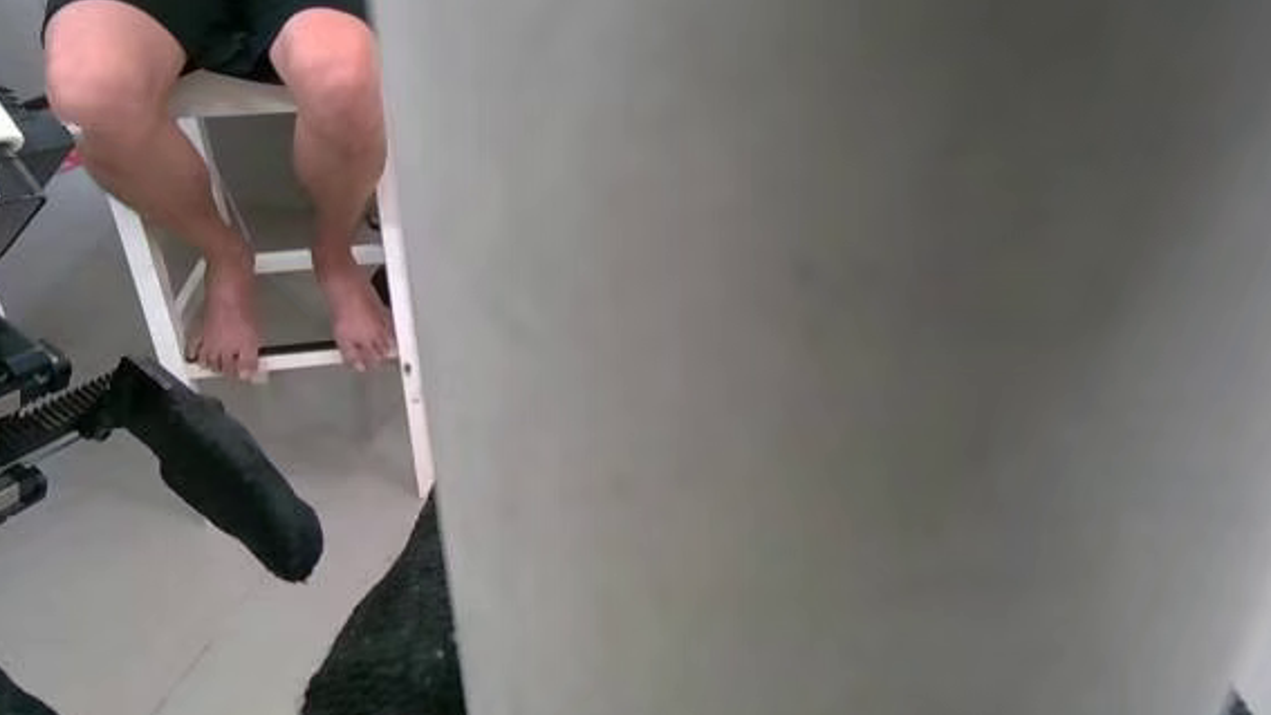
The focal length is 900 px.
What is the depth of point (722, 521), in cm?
5.3
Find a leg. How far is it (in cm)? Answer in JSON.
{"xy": [323, 52], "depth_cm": 101.1}
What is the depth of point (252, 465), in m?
0.230
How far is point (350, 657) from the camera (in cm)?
6.8
